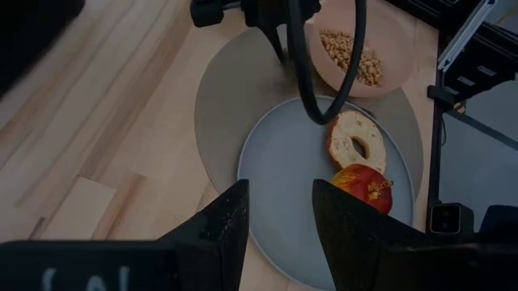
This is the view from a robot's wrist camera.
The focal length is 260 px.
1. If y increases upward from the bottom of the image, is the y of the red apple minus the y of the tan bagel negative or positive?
negative
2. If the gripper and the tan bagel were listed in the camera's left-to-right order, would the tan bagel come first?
no
